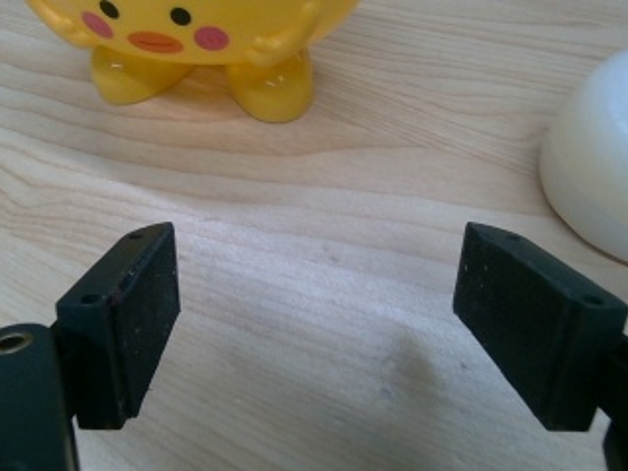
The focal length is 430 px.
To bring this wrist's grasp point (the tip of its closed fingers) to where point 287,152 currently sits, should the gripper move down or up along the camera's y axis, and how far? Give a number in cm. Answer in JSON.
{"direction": "up", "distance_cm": 3.6}

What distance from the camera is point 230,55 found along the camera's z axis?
129 millimetres

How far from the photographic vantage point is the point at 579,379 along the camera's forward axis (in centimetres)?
6.9

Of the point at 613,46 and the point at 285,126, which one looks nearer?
the point at 285,126

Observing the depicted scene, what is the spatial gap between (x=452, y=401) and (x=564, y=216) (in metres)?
0.067

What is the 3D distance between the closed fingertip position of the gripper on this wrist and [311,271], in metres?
0.018

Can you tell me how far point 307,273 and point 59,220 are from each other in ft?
0.276

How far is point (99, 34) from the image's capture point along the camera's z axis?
0.124 meters

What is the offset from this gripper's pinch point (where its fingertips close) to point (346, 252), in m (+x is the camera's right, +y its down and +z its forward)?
(0.010, -0.001, 0.021)

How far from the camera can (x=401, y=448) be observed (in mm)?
107

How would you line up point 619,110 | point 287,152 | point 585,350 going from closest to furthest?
point 585,350 → point 619,110 → point 287,152

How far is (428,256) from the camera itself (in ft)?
0.439

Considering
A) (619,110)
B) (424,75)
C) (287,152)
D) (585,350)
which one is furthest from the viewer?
(424,75)

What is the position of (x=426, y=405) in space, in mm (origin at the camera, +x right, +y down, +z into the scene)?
(29, 44, 113)

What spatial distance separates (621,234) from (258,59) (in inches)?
4.50

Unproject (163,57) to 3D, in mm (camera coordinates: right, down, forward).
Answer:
(-47, -56, 131)

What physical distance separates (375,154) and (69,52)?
140mm

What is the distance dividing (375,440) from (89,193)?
0.390ft

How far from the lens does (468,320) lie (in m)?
0.094

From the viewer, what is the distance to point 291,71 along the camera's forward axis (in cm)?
15.1

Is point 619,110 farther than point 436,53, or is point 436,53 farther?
point 436,53

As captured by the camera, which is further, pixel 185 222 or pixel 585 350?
pixel 185 222

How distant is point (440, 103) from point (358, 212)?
0.061m

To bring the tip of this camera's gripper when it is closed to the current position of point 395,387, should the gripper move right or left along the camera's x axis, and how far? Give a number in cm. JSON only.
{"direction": "right", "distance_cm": 2.1}

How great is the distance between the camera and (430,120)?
0.531ft

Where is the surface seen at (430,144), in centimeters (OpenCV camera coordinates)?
(4.1, -3.3, 15.6)

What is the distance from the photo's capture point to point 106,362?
0.204ft
